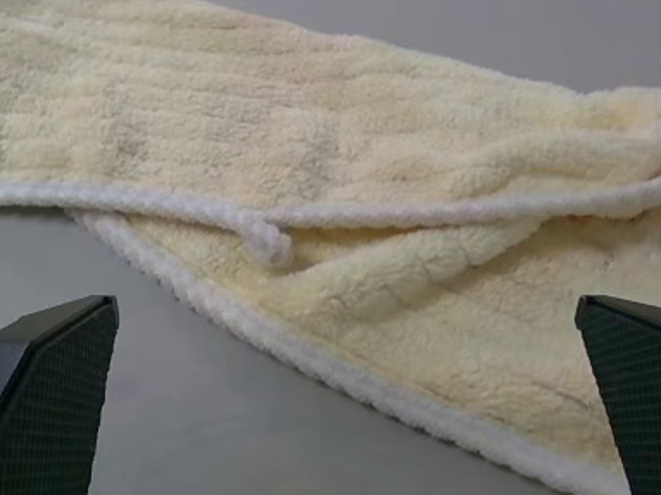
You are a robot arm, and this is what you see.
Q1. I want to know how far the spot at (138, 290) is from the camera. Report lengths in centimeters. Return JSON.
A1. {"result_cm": 20.9}

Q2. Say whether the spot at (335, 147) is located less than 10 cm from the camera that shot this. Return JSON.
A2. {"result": false}

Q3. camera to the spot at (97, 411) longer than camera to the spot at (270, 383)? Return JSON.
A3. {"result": false}

